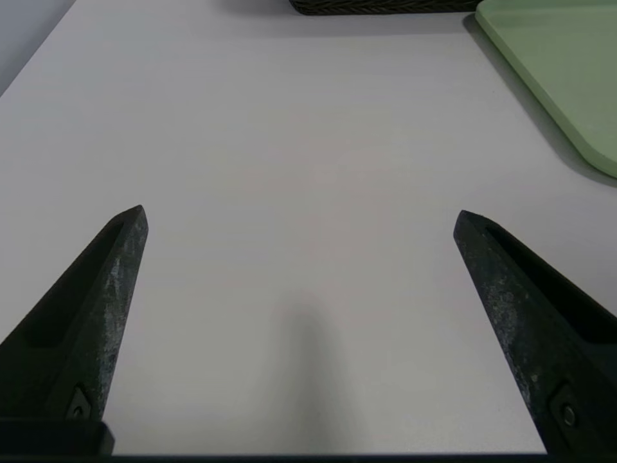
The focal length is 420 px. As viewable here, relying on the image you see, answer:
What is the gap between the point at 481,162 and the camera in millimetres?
277

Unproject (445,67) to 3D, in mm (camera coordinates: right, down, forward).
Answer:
(113, -136, 358)

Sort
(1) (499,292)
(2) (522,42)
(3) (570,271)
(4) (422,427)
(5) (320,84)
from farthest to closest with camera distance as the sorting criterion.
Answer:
(2) (522,42) → (5) (320,84) → (3) (570,271) → (4) (422,427) → (1) (499,292)

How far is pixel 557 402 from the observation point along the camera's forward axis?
8.4 cm

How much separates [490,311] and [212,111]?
25.7 cm

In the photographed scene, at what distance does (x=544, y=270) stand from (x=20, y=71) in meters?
0.452

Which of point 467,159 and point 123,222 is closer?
point 123,222

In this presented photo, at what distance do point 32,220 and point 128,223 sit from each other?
0.170 m

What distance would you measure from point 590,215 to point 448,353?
131 millimetres

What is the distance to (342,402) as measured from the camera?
172mm

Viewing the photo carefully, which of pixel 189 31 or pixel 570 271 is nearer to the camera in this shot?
pixel 570 271

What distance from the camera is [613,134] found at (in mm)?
299

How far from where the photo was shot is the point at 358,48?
379 mm

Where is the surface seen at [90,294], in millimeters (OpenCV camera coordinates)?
(-45, 13, 81)

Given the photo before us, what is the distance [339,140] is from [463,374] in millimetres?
169

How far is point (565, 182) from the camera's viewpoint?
267mm

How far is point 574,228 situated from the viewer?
0.242 meters

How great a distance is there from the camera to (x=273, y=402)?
0.558 ft

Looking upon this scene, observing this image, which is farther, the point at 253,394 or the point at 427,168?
the point at 427,168

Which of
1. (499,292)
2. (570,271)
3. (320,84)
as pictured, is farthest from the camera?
(320,84)

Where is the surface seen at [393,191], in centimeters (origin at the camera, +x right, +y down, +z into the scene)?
(5.0, -2.4, 25.6)

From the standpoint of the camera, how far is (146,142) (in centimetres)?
28.1

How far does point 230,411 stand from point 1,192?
206mm
